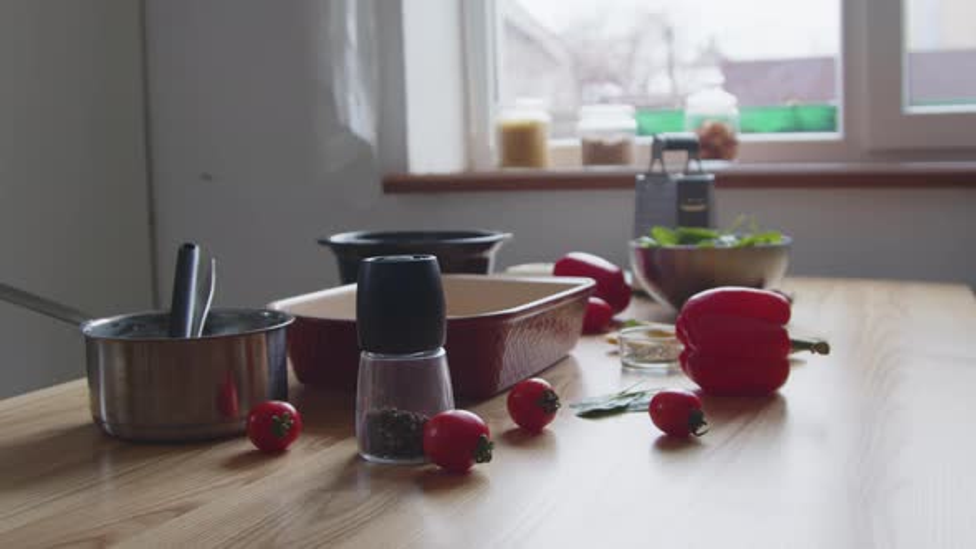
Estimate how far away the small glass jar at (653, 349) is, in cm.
109.5
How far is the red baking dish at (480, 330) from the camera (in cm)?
98.9
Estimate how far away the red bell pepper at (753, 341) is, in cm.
97.9
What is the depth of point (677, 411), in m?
0.806
